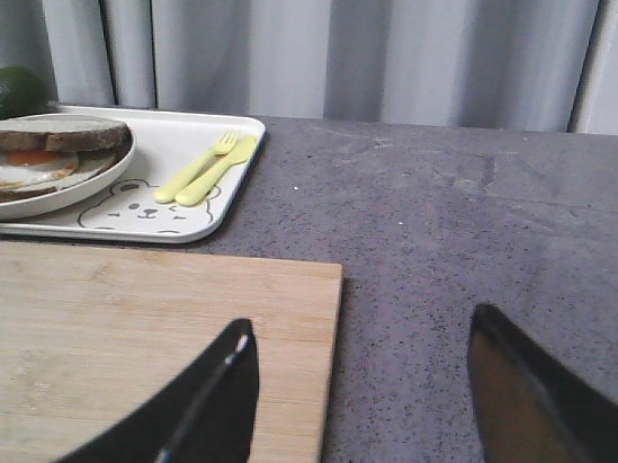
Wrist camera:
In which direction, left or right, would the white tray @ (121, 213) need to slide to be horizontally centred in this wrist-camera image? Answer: right
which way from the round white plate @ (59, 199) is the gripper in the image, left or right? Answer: right
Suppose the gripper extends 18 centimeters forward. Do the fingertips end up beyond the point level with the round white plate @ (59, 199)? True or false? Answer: false
